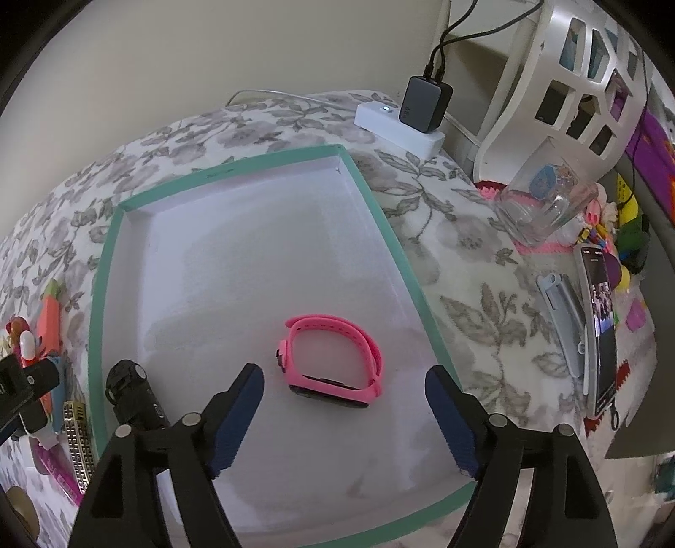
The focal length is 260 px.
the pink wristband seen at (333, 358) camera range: 157 millimetres
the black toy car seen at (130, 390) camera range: 111 millimetres
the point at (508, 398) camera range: 154 millimetres
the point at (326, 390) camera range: 129 millimetres
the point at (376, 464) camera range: 131 millimetres
